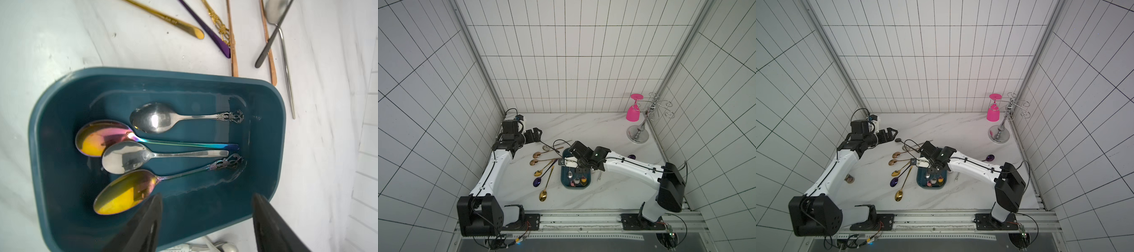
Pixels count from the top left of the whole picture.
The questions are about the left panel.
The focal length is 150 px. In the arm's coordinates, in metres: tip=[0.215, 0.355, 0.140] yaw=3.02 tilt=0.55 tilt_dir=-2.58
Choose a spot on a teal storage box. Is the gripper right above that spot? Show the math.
Teal storage box: pixel (66, 112)
Where the gripper would land: (169, 146)
Error right in the image ≈ -0.094 m
Error up in the image ≈ 0.048 m
Image right, in the arm's axes = (cos(yaw), sin(yaw)) = (cos(3.02), sin(3.02)) = (-0.993, 0.121)
Image up, in the arm's axes = (-sin(yaw), cos(yaw)) = (-0.121, -0.993)
Move = error right · image right + error up · image up = -0.094 · (-0.993, 0.121) + 0.048 · (-0.121, -0.993) = (0.088, -0.059) m
New position = tip + move = (0.215, 0.355) + (0.088, -0.059) = (0.303, 0.296) m
Length of the move = √(0.088² + (-0.059)²) = 0.106 m
Lined up (within 0.02 m)? 0.106 ≥ 0.02, so no
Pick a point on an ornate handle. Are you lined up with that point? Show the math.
Ornate handle: pixel (225, 163)
Where the gripper would land: (169, 146)
Error right in the image ≈ 0.086 m
Error up in the image ≈ -0.037 m
Image right, in the arm's axes = (cos(yaw), sin(yaw)) = (cos(3.02), sin(3.02)) = (-0.993, 0.121)
Image up, in the arm's axes = (-sin(yaw), cos(yaw)) = (-0.121, -0.993)
Move = error right · image right + error up · image up = 0.086 · (-0.993, 0.121) + (-0.037) · (-0.121, -0.993) = (-0.081, 0.047) m
New position = tip + move = (0.215, 0.355) + (-0.081, 0.047) = (0.134, 0.402) m
Length of the move = √((-0.081)² + 0.047²) = 0.094 m
Lined up (within 0.02 m)? 0.094 ≥ 0.02, so no
